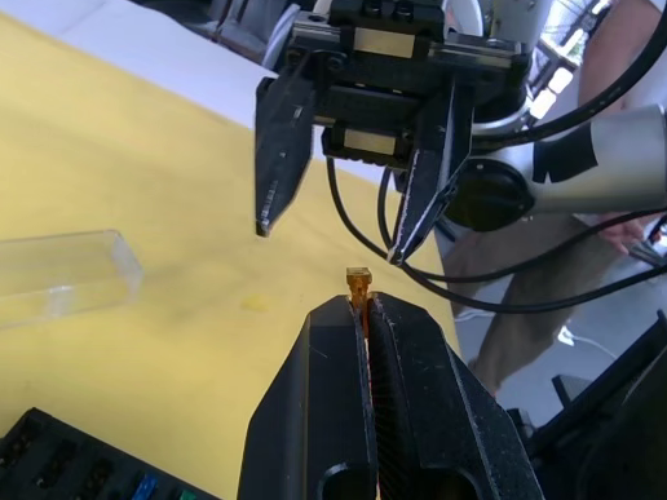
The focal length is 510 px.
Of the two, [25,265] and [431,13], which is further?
[25,265]

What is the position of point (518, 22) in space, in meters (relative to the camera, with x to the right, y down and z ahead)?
(0.095, -0.117, 0.269)

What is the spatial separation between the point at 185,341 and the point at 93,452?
92 millimetres

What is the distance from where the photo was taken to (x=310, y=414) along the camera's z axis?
0.062m

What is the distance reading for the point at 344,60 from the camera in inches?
6.91

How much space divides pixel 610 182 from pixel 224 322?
238mm

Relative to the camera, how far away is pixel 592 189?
0.303 metres

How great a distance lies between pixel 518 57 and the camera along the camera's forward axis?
0.172 meters

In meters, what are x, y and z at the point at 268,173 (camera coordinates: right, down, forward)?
(-0.018, -0.021, 0.143)

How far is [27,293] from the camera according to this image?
0.794ft

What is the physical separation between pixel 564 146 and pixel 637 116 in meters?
0.044

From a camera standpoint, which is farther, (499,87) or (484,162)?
(484,162)

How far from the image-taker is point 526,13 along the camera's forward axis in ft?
0.869

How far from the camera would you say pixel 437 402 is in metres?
0.065

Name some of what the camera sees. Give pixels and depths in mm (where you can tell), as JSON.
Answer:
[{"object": "person", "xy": [617, 56]}, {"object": "clear cover", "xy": [32, 279]}, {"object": "orange fuse", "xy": [356, 279], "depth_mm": 102}]

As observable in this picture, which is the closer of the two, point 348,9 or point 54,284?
point 348,9

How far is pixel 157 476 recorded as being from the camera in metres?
0.190
